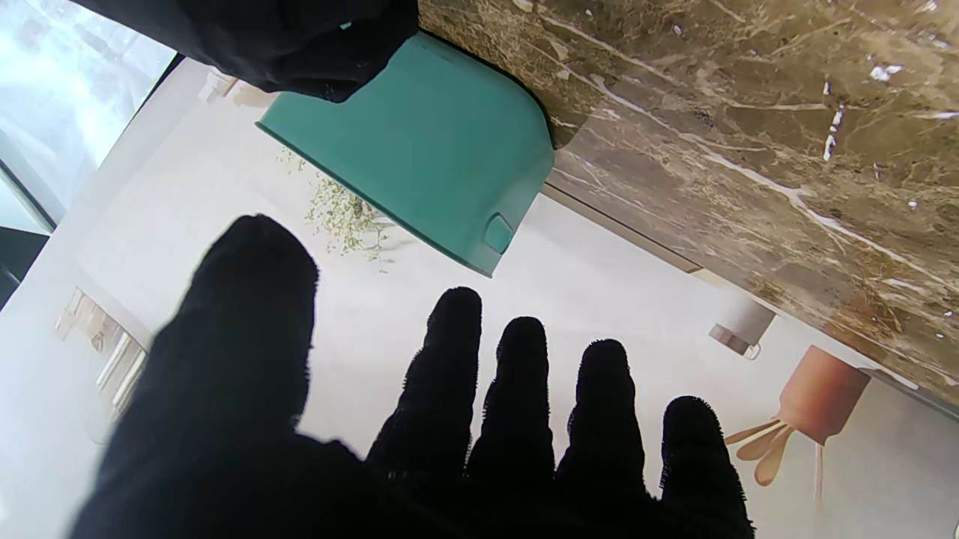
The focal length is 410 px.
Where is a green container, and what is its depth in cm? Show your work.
Pixel: (434, 144)
Edge pixels: (370, 204), (469, 57)
Apparent span = √((469 - 370)² + (204 - 57)²) = 177 px
Real span ≈ 14.5 cm
Distance = focal length · real span / apparent span = 410 · 14.5 / 177 = 33.6 cm
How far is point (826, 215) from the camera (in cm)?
24.7
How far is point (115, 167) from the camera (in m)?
0.96
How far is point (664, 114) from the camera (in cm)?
25.5
